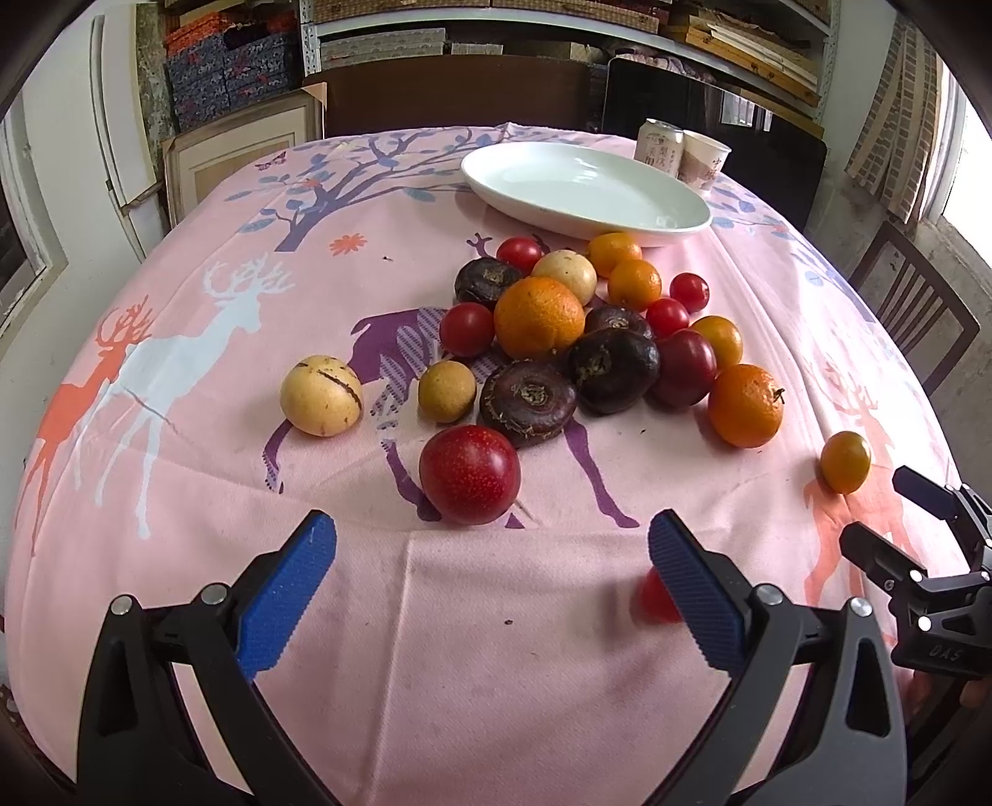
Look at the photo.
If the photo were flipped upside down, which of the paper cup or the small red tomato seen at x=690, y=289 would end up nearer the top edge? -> The small red tomato.
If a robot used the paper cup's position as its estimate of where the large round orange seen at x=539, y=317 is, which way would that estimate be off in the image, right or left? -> Right.
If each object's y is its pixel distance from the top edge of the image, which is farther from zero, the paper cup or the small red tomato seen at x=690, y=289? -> The small red tomato.
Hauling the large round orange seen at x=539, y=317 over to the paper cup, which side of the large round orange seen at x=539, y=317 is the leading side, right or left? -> Right.
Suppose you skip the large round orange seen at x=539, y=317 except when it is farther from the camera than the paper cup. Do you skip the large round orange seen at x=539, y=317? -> Yes.
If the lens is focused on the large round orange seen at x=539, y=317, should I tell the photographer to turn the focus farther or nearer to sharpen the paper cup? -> Farther.
